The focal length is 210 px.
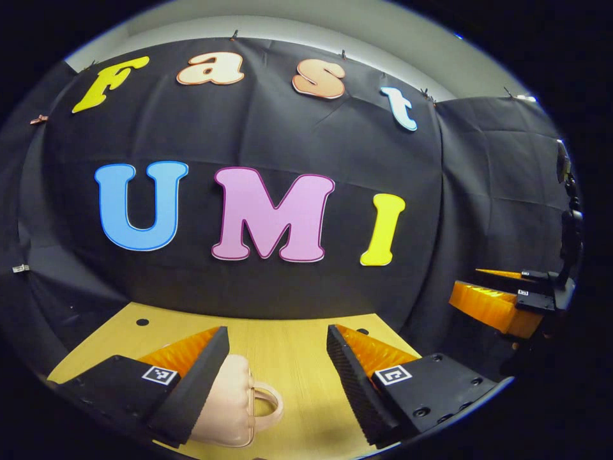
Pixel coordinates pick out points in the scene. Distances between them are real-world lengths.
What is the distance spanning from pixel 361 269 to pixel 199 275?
0.570 meters

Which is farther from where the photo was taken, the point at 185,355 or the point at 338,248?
the point at 338,248

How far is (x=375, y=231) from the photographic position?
0.716 meters

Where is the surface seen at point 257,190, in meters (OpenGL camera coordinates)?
(-0.140, 0.129, -0.563)

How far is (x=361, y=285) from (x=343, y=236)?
0.241 m

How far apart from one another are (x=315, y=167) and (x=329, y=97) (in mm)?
308

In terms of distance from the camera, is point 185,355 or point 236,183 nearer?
point 185,355

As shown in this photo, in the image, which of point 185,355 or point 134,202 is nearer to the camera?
point 185,355

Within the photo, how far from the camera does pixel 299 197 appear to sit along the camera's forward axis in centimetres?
60.2

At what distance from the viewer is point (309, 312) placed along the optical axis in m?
0.717

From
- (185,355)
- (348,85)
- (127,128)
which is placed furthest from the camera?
(348,85)

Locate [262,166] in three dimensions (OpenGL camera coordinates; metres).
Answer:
(-0.123, 0.211, -0.558)

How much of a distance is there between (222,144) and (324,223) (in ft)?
1.380

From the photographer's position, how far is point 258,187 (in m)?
0.562

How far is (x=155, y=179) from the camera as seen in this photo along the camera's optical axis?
18.53 inches

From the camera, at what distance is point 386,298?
31.21 inches

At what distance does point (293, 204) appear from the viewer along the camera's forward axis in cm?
60.4

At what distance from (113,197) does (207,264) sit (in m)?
0.417

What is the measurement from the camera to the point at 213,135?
1.597 ft

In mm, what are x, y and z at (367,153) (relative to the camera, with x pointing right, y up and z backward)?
(220, 299, -648)

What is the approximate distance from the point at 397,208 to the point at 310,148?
402 mm

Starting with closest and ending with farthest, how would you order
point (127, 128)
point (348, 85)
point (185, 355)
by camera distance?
point (185, 355) → point (127, 128) → point (348, 85)

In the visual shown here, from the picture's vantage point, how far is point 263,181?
570 mm
